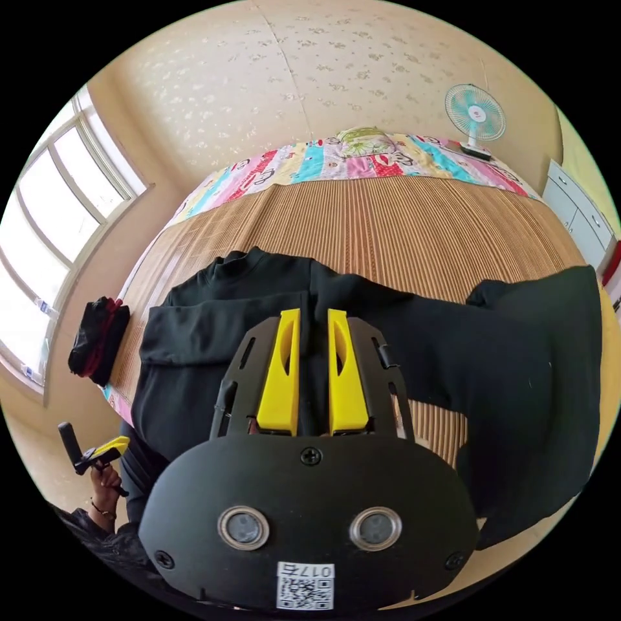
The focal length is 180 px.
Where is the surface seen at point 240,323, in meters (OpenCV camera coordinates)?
(-0.122, 0.011, 0.306)

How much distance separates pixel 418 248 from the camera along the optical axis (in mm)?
334

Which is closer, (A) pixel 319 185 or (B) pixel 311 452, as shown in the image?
(B) pixel 311 452

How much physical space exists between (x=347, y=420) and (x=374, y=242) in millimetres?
387

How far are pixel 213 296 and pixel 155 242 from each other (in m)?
0.84

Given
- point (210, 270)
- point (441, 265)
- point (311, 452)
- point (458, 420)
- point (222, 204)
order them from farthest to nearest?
1. point (222, 204)
2. point (210, 270)
3. point (441, 265)
4. point (458, 420)
5. point (311, 452)

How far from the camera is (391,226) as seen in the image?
15.02 inches

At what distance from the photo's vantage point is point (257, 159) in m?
0.95

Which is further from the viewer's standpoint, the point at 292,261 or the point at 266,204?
the point at 266,204

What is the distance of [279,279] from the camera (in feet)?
1.17

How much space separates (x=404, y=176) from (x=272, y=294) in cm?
63.5

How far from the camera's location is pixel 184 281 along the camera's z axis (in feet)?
1.44

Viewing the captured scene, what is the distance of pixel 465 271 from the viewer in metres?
0.28

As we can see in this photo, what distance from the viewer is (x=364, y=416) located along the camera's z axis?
6.1 cm

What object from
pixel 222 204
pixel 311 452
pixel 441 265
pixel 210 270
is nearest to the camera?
pixel 311 452

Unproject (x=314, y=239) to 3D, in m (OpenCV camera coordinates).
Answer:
(0.008, -0.181, 0.408)

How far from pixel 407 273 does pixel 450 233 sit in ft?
0.65

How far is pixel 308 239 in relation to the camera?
412 millimetres

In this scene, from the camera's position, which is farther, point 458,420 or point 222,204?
point 222,204

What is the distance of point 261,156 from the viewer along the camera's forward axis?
961 mm

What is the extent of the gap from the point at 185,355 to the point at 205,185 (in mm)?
1340

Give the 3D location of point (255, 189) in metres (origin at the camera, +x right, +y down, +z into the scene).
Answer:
(-0.239, -0.546, 0.656)

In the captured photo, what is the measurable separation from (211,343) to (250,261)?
200 mm
